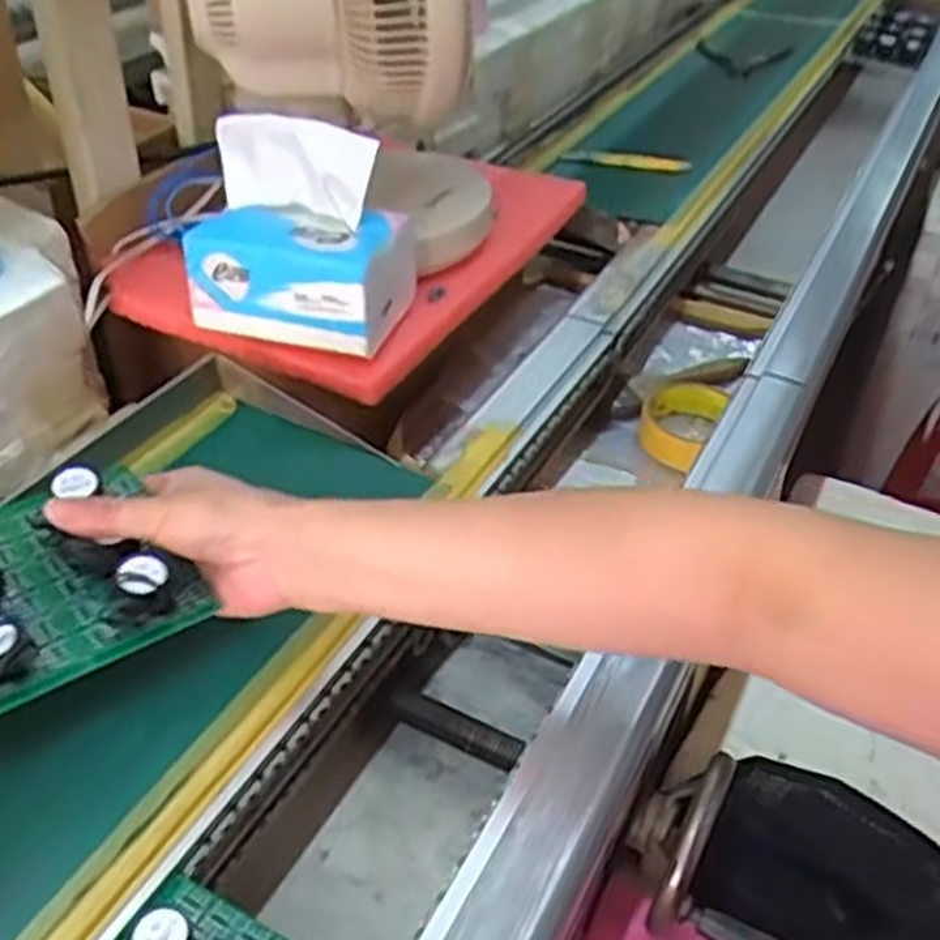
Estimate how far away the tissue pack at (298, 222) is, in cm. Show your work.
Edges: (298, 118), (298, 347)
Actual size ≈ 15.5 cm
Size in pixels = 347 − 118 = 229 px
Focal length ≈ 980 px
Depth = focal length × actual size ÷ size in pixels = 980 × 15.5 ÷ 229 = 66.3 cm
